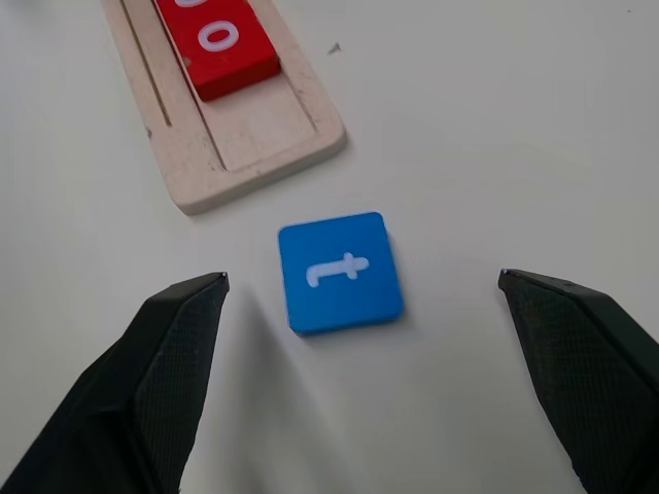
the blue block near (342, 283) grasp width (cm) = 3.1
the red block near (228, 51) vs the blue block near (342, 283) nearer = blue block
